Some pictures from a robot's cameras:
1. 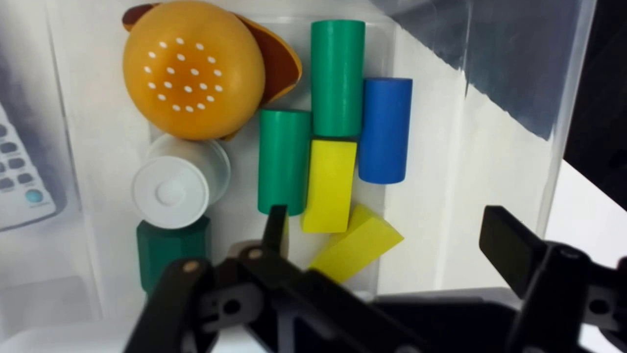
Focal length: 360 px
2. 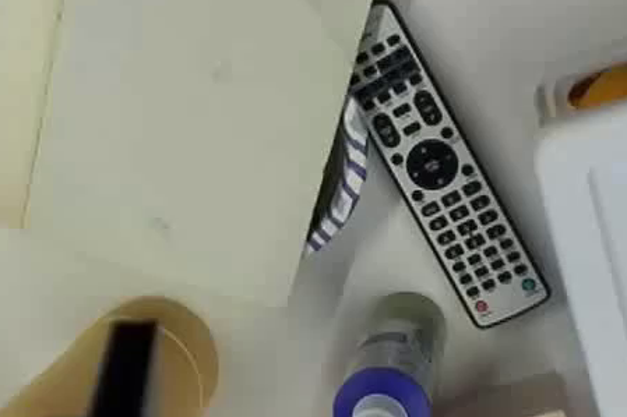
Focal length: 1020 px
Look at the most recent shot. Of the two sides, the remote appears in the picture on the right.
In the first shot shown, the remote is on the left.
